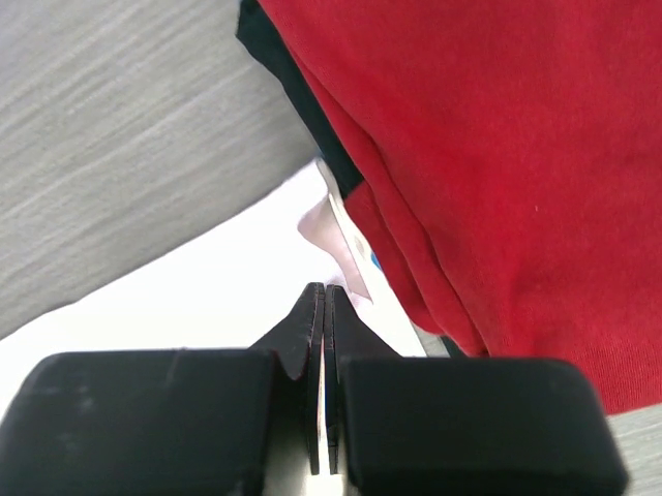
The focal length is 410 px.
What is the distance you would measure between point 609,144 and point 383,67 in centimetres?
8.1

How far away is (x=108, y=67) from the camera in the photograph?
0.229 m

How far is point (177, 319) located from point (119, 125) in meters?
0.120

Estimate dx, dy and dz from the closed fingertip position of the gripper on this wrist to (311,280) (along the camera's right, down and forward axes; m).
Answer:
(-0.009, 0.001, 0.078)

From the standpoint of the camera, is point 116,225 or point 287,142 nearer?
point 287,142

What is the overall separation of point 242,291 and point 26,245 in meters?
0.148

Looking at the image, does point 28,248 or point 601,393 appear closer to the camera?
point 601,393

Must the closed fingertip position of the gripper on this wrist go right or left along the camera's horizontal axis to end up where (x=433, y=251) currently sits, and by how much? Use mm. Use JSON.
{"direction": "right", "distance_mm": 40}

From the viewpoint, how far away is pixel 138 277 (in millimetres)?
250

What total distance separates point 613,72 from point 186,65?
0.659 feet

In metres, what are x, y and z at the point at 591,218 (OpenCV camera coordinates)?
(0.090, -0.010, 0.140)

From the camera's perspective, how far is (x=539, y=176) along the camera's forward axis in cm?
14.1

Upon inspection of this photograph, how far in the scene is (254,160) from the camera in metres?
0.229

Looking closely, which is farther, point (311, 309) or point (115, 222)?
point (115, 222)

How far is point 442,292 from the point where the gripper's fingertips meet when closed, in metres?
0.043

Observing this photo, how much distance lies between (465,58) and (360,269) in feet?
0.367

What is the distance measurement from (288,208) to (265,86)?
0.067 meters

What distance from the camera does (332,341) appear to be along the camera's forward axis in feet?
0.298

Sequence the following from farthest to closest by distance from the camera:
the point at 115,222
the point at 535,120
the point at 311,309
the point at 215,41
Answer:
the point at 115,222 → the point at 215,41 → the point at 535,120 → the point at 311,309

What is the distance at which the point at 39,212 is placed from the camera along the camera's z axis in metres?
0.252

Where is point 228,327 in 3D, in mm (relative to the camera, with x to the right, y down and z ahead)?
(-63, 48, 243)

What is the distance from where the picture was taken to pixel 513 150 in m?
0.140

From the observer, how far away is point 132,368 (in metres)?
0.034

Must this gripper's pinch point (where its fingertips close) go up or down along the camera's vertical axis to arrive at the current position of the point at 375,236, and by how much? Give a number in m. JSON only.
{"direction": "up", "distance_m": 0.023}

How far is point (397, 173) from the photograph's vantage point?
14.0cm

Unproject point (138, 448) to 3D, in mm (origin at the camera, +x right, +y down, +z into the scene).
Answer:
(-14, 15, 30)

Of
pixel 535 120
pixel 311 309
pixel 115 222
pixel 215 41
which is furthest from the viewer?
pixel 115 222
